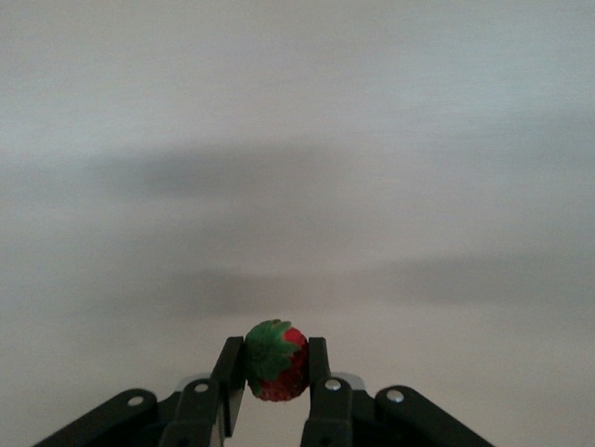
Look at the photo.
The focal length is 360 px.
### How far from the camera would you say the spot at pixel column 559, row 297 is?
23.9 centimetres.

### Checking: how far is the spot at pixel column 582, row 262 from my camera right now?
23.2 centimetres.

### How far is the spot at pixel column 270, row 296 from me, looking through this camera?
25.5 centimetres.

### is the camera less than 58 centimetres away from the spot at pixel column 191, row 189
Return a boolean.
True

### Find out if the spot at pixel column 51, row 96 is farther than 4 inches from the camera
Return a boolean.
True

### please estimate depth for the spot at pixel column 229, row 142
23.2 centimetres.

